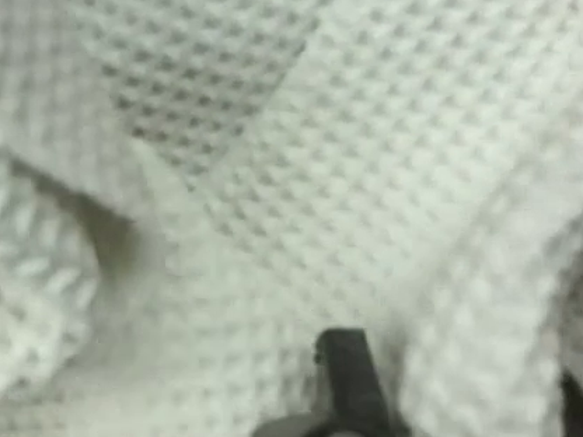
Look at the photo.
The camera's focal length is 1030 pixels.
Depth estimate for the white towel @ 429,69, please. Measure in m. 0.182 metres
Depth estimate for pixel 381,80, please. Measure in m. 0.184 metres
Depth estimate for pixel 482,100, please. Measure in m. 0.180 metres
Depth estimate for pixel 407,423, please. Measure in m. 0.150 metres
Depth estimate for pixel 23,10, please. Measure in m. 0.138 metres
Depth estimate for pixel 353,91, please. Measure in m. 0.185 metres
